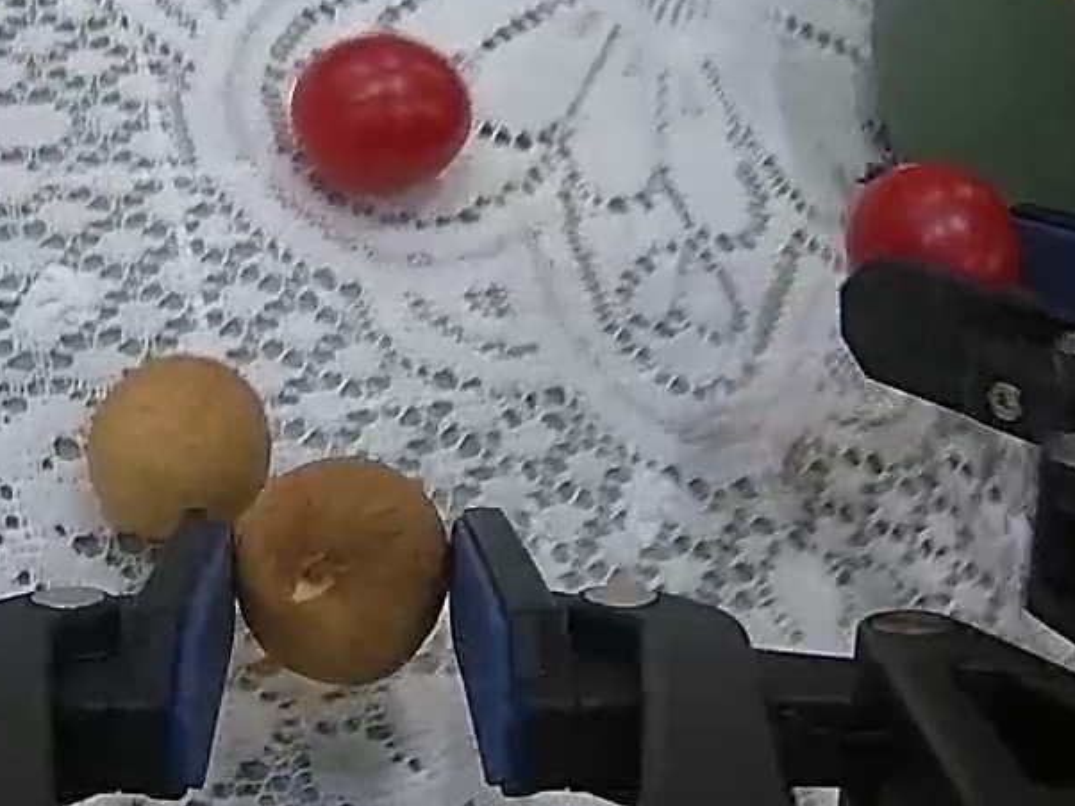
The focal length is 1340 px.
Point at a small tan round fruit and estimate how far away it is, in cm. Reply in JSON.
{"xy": [345, 553], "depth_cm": 14.8}
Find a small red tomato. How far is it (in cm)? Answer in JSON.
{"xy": [374, 109], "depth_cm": 23.5}
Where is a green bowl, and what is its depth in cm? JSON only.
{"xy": [999, 77], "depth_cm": 24.3}
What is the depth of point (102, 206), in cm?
23.0
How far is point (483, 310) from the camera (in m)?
0.240
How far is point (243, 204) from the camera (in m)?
0.240
